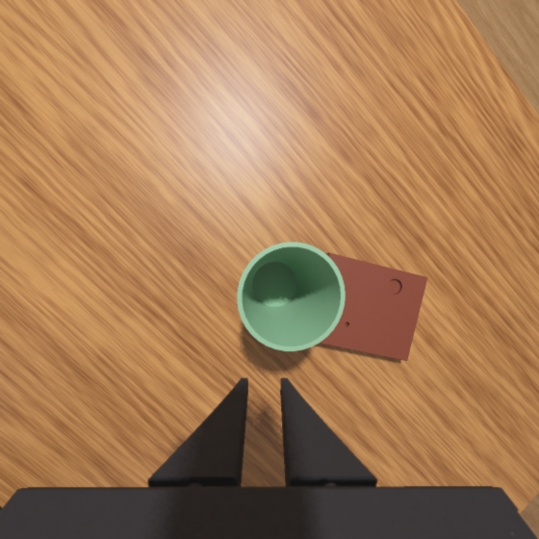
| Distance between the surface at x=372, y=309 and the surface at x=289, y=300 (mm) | 81 |
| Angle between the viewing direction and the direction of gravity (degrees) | 7 |
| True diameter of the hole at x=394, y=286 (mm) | 16 |
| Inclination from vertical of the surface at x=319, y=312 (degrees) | 7 |
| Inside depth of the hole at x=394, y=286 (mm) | 3 |
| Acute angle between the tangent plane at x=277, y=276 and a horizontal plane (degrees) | 0 |
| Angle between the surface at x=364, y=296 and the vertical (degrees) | 90 |
